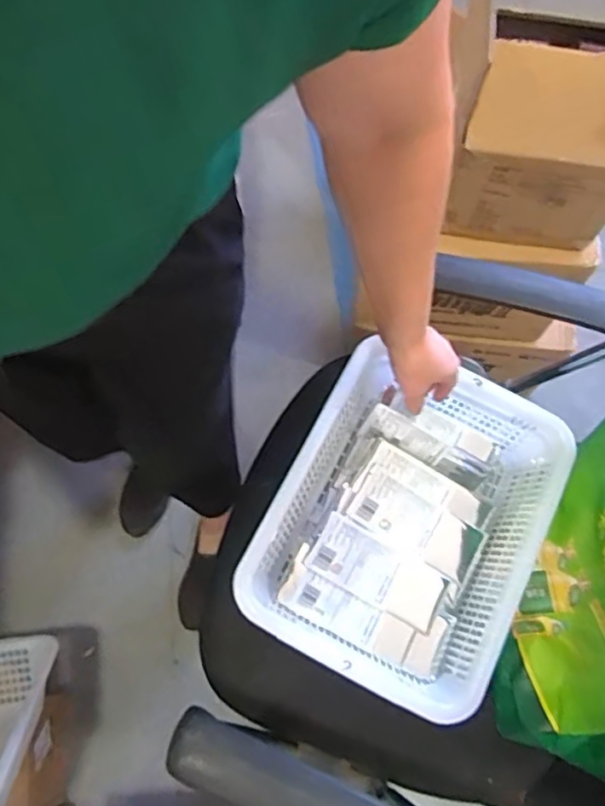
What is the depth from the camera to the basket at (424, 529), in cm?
71.4
